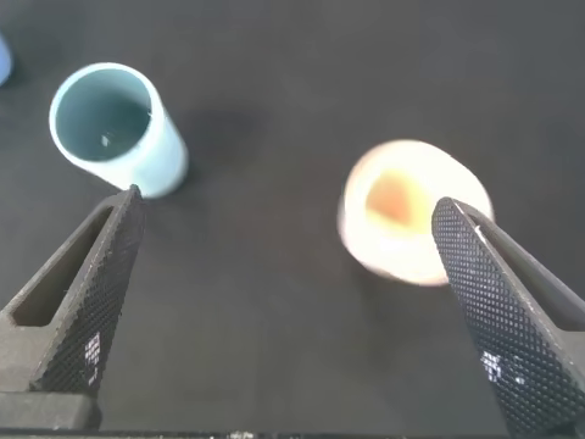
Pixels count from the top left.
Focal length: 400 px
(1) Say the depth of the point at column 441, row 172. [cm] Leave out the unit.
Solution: 24.9
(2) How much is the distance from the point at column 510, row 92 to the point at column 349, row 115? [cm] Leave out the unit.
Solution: 14.7
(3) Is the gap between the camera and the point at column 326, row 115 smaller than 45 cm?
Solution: yes
